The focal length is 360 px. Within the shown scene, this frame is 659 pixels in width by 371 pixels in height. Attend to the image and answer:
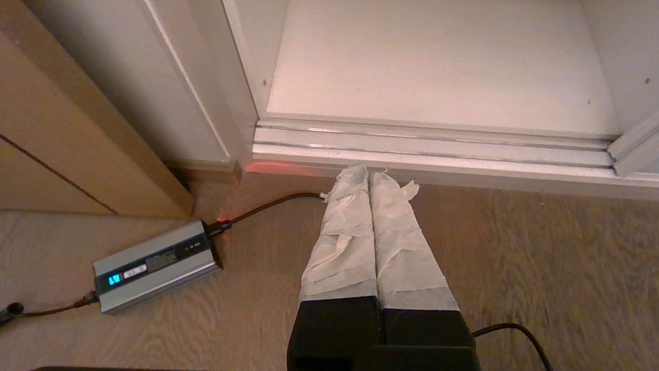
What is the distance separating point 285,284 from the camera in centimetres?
70.6

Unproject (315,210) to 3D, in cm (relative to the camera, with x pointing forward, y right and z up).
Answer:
(77.5, -3.0, -5.4)

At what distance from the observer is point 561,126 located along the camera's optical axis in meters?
0.771

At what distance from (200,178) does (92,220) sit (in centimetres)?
24.9

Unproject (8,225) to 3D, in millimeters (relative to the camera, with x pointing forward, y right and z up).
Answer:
(772, -700, -88)

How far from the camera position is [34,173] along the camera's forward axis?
0.600m

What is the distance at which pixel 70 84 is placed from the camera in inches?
16.22

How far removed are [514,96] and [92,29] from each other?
31.58 inches

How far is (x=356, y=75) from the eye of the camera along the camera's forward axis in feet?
2.752

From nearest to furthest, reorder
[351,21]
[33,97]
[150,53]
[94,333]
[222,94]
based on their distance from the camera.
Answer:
1. [33,97]
2. [150,53]
3. [222,94]
4. [94,333]
5. [351,21]

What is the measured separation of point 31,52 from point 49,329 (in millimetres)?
569

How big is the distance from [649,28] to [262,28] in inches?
30.66

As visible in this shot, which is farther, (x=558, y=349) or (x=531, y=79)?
(x=531, y=79)

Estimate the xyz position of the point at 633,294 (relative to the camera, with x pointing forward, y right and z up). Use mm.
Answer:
(687, 597, -215)

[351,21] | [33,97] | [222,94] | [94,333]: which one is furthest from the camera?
[351,21]

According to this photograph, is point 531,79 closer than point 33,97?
No

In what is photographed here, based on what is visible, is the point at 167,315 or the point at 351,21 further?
the point at 351,21

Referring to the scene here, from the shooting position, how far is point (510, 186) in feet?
2.561

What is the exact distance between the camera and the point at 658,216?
75.9cm

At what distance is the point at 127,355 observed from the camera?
0.652 metres

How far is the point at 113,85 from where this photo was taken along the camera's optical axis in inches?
22.09

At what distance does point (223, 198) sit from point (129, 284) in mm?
247

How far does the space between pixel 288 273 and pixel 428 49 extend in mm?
622
